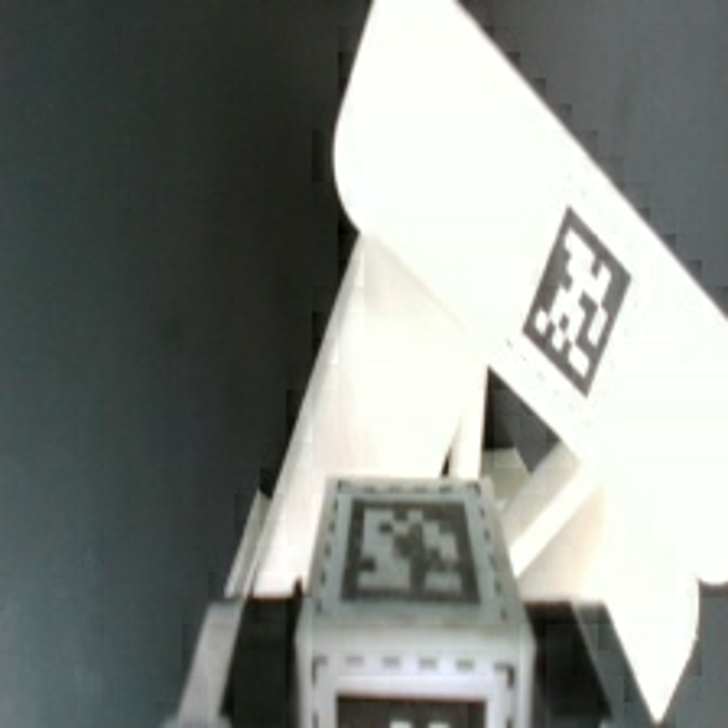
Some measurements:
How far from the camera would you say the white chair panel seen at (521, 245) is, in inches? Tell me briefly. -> The camera sees the white chair panel seen at (521, 245) at a depth of 5.0 in.
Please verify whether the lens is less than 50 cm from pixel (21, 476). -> Yes.
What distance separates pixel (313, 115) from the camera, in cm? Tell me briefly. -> The camera sees pixel (313, 115) at a depth of 20.3 cm.
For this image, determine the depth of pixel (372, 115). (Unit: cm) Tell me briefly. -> The range from the camera to pixel (372, 115) is 12.0 cm.
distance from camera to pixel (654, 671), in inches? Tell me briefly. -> Pixel (654, 671) lies at roughly 5.1 in from the camera.
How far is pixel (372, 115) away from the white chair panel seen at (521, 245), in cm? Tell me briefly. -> The 3D distance between pixel (372, 115) and the white chair panel seen at (521, 245) comes to 4.1 cm.
